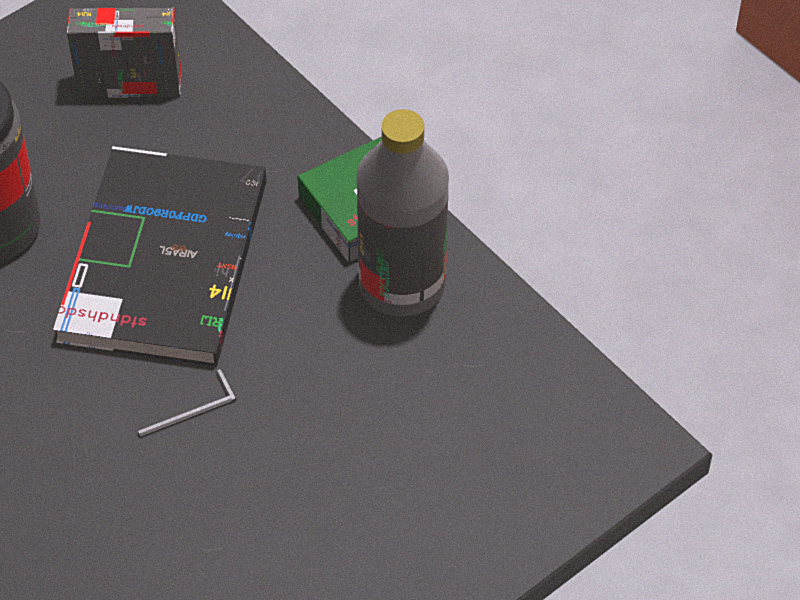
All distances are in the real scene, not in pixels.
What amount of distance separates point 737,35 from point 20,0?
0.92 meters

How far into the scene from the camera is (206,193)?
5.588 ft

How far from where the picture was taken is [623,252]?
2571 millimetres

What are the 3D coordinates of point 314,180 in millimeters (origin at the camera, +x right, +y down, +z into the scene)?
(-66, -93, 1699)

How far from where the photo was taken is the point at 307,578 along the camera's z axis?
5.000ft

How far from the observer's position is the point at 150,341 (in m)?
1.62

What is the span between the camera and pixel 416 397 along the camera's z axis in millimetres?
1613

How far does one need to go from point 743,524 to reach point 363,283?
0.85 m

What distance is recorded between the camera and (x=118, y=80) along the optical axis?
1.77 meters

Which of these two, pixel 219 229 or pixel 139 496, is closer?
pixel 139 496

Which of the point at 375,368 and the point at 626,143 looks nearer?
the point at 375,368

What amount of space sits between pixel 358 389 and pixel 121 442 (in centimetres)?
17.8

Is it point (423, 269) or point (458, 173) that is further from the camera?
point (458, 173)

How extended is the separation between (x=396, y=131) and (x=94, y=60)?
337 millimetres

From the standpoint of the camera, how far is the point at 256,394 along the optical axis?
1.61 meters

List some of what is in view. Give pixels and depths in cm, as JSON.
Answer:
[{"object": "book", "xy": [162, 256], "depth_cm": 166.7}, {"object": "bottle", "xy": [402, 219], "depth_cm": 156.1}]

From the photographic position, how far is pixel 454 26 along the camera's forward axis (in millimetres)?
2783

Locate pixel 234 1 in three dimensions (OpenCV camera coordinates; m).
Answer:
(-0.212, -0.383, 2.808)
